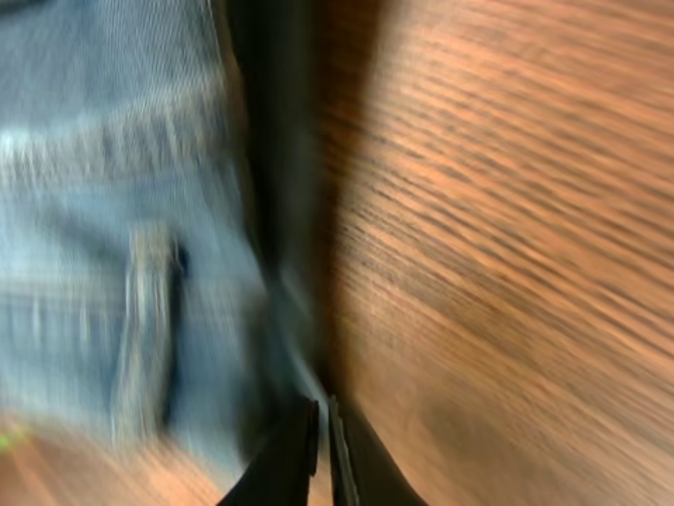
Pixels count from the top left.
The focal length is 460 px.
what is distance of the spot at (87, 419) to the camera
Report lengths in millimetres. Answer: 177 millimetres
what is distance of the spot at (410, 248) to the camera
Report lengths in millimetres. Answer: 112 millimetres
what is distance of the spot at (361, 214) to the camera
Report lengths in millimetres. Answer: 117 millimetres
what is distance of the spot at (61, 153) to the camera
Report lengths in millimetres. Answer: 147 millimetres
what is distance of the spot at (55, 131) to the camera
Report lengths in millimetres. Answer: 146 millimetres
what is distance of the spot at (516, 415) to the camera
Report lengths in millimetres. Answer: 108 millimetres
